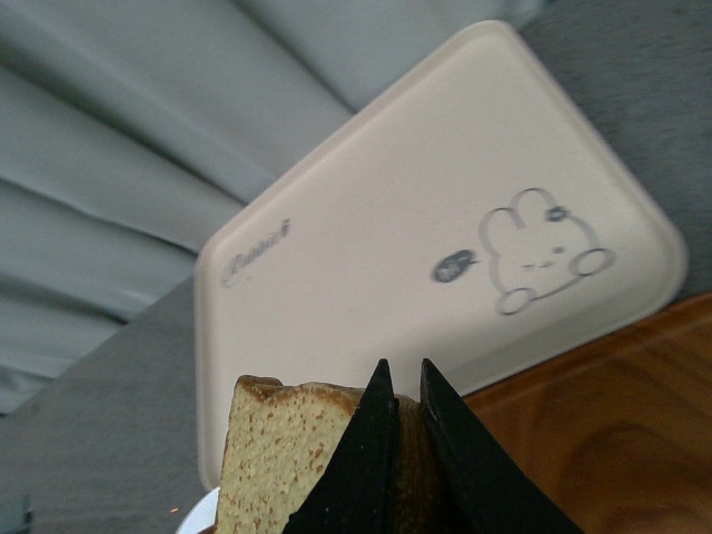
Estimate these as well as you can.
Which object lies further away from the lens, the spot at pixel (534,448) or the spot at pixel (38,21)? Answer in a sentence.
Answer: That's the spot at pixel (38,21).
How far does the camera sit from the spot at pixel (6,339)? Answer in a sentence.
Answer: Its depth is about 55.0 centimetres.
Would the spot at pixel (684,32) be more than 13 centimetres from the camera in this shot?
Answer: Yes
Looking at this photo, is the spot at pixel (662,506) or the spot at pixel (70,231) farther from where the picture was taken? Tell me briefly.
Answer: Probably the spot at pixel (70,231).
